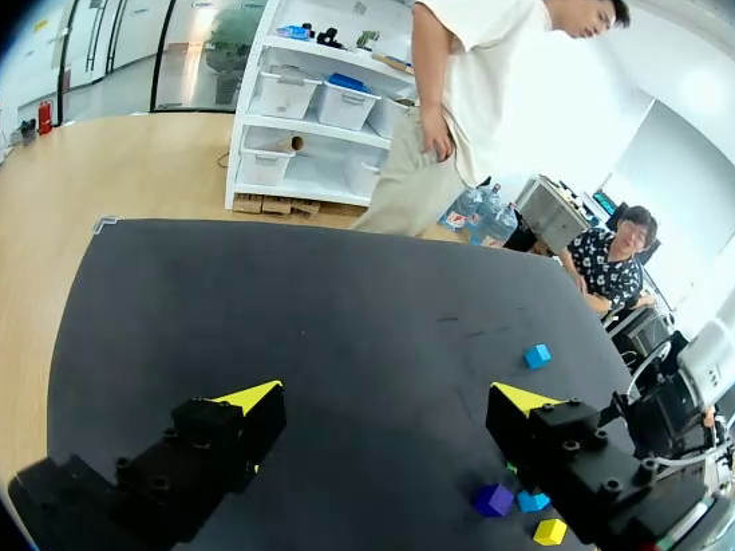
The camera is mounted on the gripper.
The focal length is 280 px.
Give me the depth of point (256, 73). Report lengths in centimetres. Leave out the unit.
94.6

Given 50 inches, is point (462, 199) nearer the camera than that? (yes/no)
No.

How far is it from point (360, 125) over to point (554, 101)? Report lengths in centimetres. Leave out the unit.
191.9

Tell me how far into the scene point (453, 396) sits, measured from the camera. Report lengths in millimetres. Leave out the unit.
319

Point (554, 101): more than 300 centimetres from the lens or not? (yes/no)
No.

